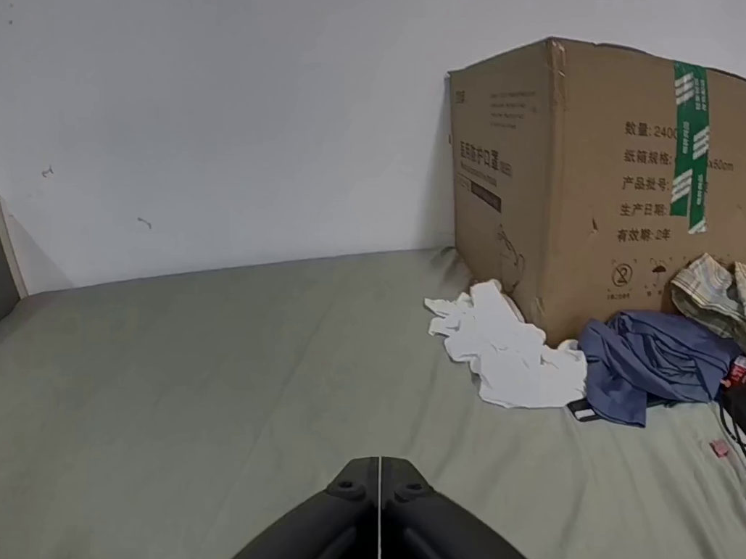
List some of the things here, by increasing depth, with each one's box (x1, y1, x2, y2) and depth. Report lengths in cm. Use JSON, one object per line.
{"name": "blue cloth", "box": [579, 311, 742, 427], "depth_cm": 52.0}
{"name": "white cloth", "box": [424, 280, 587, 408], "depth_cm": 57.6}

